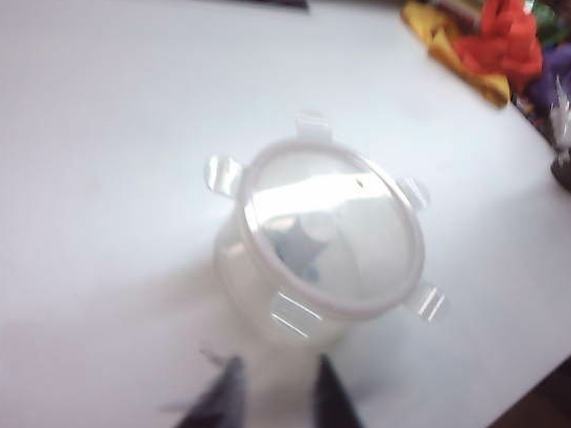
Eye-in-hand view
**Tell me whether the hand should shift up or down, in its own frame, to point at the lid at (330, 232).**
down

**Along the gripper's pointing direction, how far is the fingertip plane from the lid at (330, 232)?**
10.0 inches

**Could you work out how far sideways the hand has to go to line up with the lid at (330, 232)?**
0.3 inches right

